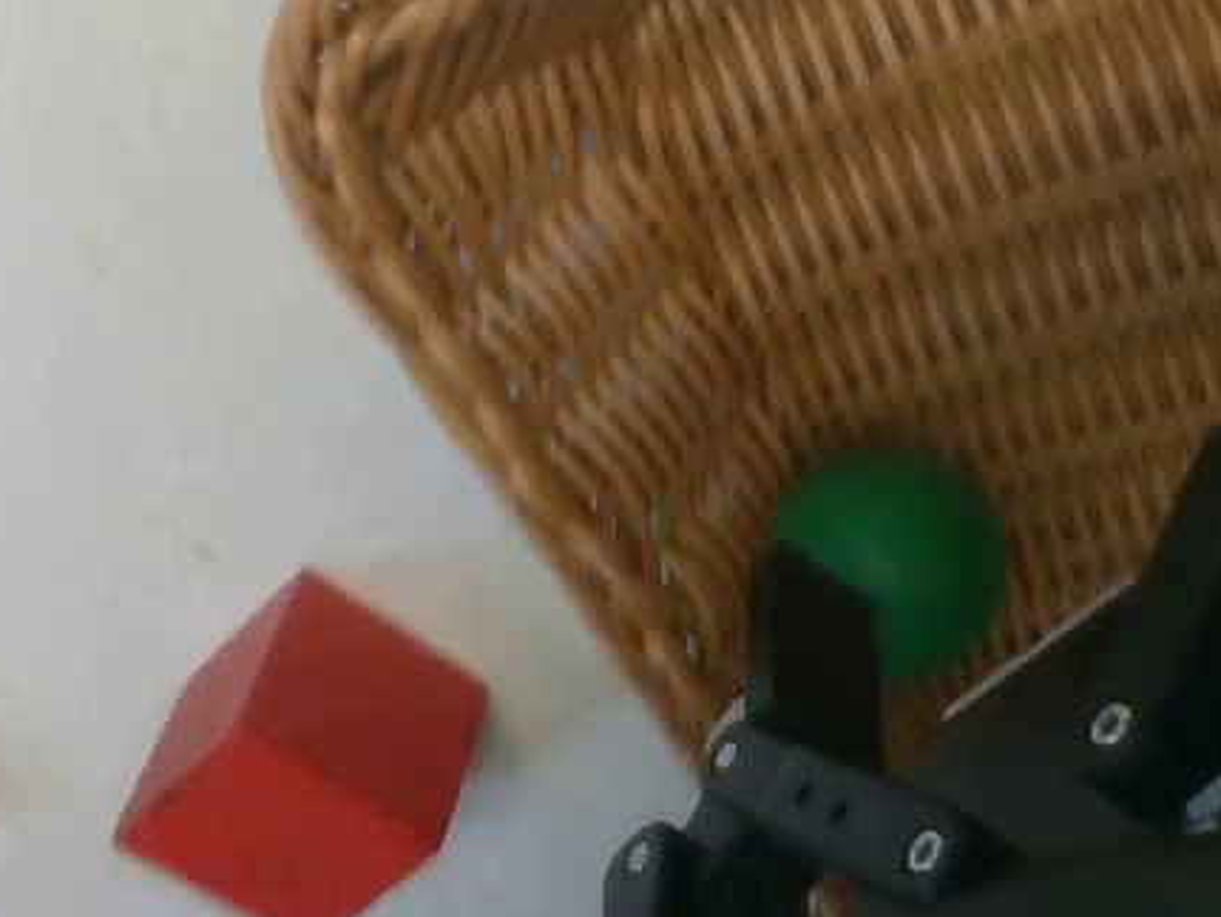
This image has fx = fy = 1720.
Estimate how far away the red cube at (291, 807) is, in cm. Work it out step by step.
Real size ≈ 6.8 cm
Endpoints: (237, 911), (388, 621)
Size in the image = √((388 − 237)² + (911 − 621)²) = 327 px
Depth = focal length × real size / size in the image = 1720 × 6.8 / 327 = 35.8 cm
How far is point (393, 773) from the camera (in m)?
0.35
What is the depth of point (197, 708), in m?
0.36
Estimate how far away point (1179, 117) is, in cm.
27.8
